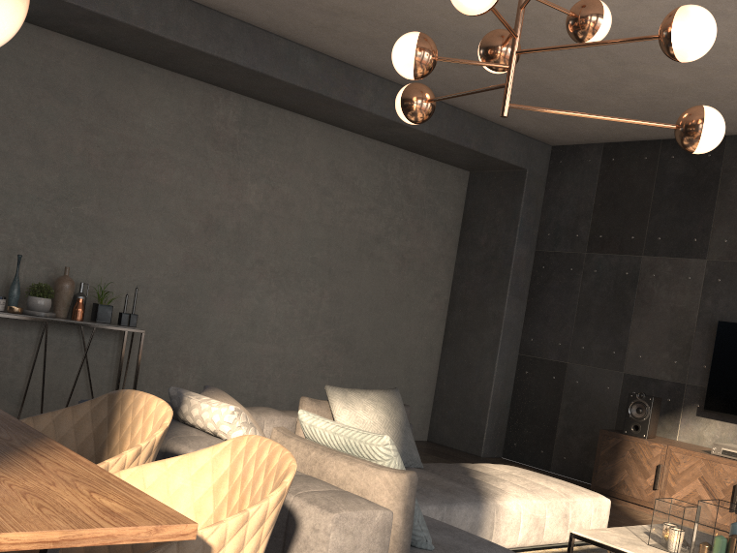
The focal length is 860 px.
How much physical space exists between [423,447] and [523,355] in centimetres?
131

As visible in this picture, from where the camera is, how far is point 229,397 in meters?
4.11

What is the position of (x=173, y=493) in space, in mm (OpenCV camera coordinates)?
(-495, 551, 2139)

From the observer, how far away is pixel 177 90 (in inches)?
259

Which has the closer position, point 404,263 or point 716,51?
point 716,51

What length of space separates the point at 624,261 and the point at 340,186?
2586 mm

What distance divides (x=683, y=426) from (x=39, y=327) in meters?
5.03

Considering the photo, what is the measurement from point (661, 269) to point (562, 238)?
110 centimetres

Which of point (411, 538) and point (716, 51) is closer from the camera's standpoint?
point (411, 538)

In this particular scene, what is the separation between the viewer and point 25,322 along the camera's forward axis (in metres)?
5.94

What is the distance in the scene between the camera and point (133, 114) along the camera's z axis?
20.9 ft

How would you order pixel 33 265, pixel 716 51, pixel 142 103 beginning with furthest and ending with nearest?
1. pixel 142 103
2. pixel 33 265
3. pixel 716 51

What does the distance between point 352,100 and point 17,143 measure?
2.46m

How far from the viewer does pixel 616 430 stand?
6.95 m

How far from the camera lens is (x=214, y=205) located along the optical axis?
685 centimetres

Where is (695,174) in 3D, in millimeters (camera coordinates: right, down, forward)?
(2711, -837, 7179)

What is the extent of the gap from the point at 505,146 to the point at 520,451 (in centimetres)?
286

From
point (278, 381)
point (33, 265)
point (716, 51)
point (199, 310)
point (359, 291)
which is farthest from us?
point (359, 291)

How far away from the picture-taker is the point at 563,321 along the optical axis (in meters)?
7.93

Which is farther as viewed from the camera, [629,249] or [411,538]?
[629,249]

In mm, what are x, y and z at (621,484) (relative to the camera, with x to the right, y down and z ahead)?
(1988, 1636, 6648)

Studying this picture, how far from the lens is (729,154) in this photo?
6986 mm

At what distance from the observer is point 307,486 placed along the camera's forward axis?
2.74m
